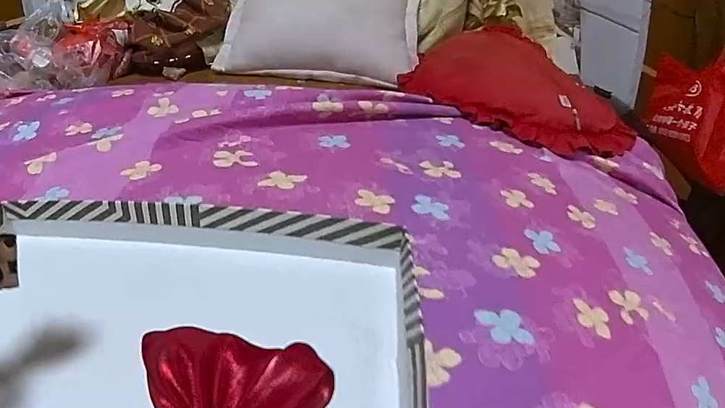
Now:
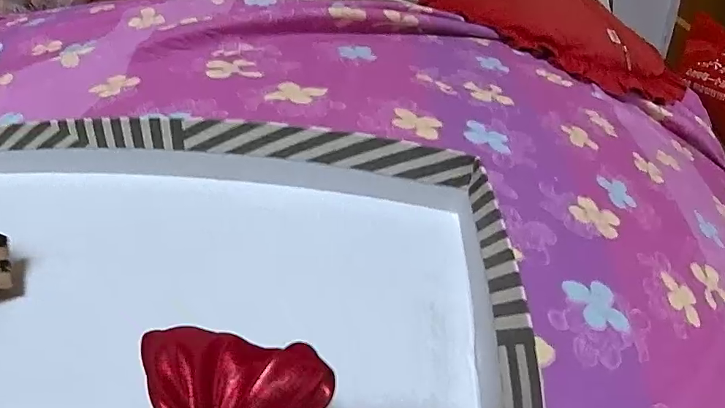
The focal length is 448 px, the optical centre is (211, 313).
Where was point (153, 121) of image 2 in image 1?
[178, 206]
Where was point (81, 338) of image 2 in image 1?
[132, 350]
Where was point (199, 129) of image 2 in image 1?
[210, 212]
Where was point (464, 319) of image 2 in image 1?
[391, 335]
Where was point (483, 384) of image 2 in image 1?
[400, 376]
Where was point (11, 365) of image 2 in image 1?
[81, 368]
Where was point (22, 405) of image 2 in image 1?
[91, 392]
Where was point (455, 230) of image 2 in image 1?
[391, 279]
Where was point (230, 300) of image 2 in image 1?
[231, 328]
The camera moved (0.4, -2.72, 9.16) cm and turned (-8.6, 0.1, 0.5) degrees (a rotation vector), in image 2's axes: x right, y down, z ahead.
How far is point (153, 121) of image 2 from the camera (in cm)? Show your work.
Same point in image 1: (178, 206)
Lens distortion: too large to triangulate
Estimated depth ~ 20.7 cm
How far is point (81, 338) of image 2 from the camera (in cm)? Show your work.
Same point in image 1: (132, 350)
Lens distortion: small
Corrected for the turn = (132, 350) rotated by (8.6, -0.1, -0.5) degrees = (131, 283)
Disparity in y = 283 - 338 = -55 px
Pixels from centre = 283 - 313 = -30 px
Depth = (focal length * move down - pixels from centre * move ahead) / disparity = (448 * (-2.72) - (-30) * 9.16) / (-55) = (-1218.56 - (-274.8)) / (-55) = -943.76 / (-55) = 17.2 cm
